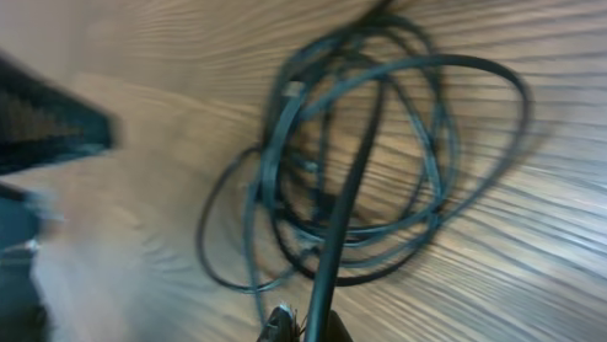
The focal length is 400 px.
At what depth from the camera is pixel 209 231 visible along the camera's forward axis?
38.1 centimetres

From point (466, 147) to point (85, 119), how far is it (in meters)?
0.186

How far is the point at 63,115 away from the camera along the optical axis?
169 mm

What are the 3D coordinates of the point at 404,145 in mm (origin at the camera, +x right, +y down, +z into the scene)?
(62, -15, 242)

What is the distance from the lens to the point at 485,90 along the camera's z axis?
8.34 inches

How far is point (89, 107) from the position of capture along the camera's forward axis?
0.170 meters

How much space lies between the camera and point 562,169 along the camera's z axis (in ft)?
0.591

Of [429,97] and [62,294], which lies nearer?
[429,97]

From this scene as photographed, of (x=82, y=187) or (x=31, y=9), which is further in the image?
(x=31, y=9)

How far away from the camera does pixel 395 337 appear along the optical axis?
22.7cm

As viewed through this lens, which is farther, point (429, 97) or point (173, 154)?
point (173, 154)

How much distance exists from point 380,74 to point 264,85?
0.405 ft

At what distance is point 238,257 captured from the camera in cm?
34.2

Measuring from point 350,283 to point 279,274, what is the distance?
0.229ft

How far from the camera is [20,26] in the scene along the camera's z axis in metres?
0.787

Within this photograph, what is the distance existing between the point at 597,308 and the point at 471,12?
0.163m

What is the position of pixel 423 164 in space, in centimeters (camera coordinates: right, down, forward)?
(7.0, -0.4, 23.2)

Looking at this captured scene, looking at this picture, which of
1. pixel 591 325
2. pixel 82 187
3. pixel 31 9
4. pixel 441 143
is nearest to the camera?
pixel 591 325

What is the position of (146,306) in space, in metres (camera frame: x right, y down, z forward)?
(-0.177, 0.154, 0.452)

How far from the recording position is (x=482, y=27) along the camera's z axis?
0.219m

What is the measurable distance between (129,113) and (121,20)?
0.618 ft

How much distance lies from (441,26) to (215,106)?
241 mm

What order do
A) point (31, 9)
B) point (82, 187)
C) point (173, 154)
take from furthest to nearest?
point (31, 9), point (82, 187), point (173, 154)
